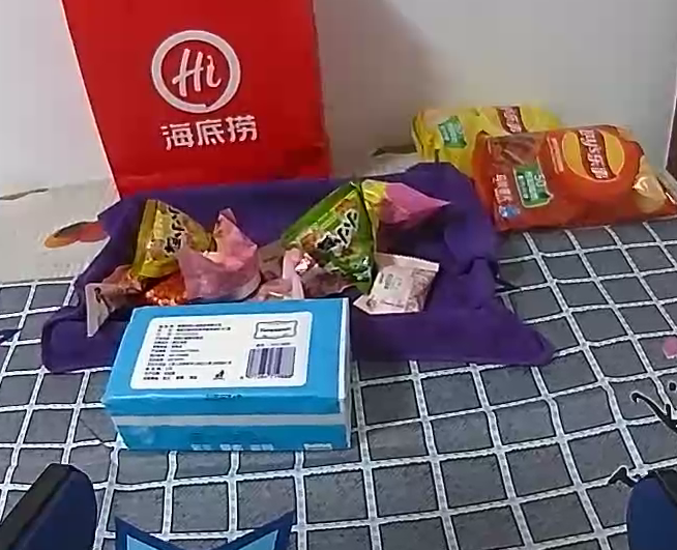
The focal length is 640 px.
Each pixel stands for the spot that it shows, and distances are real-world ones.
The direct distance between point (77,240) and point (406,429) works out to 0.418 meters.
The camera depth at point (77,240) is 0.636 meters.
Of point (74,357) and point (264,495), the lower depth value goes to point (264,495).
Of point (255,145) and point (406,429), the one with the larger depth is point (255,145).
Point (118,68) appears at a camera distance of 0.553 meters.
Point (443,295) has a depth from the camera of 0.505 meters.
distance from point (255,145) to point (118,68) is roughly 0.154 meters
